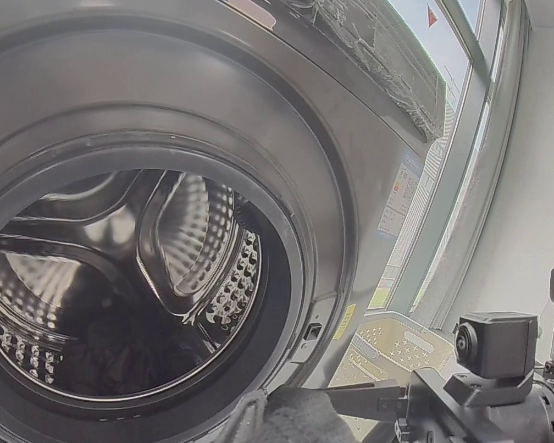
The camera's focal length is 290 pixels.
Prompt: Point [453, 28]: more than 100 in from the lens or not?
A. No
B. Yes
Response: A. No

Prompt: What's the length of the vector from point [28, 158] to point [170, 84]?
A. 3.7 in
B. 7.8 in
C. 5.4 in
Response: A. 3.7 in

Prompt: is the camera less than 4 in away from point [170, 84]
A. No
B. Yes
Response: A. No

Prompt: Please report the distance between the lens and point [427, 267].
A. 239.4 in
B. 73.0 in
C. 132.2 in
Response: B. 73.0 in

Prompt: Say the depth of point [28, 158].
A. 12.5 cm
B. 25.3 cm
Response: A. 12.5 cm

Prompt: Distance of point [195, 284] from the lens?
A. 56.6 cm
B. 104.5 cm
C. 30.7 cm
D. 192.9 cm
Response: A. 56.6 cm

